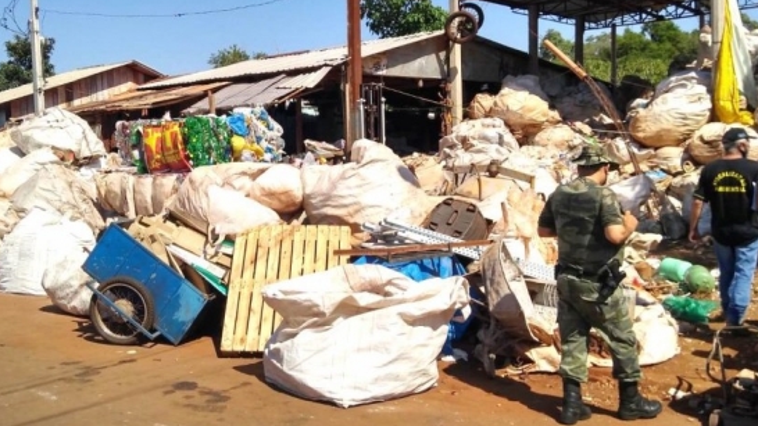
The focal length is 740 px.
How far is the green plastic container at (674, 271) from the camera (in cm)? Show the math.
Opposite edges: (659, 264), (686, 273)
Physical size ≈ 26.9 cm
Size in the image = √((686 − 659)² + (273 − 264)²) = 28 px
Distance = focal length × physical size ÷ size in the image = 740 × 26.9 ÷ 28 = 710.9 cm
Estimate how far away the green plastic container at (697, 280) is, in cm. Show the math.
Opposite edges: (683, 281), (716, 281)
Physical size ≈ 29.0 cm
Size in the image = 716 − 683 = 33 px
Distance = focal length × physical size ÷ size in the image = 740 × 29.0 ÷ 33 = 650.3 cm
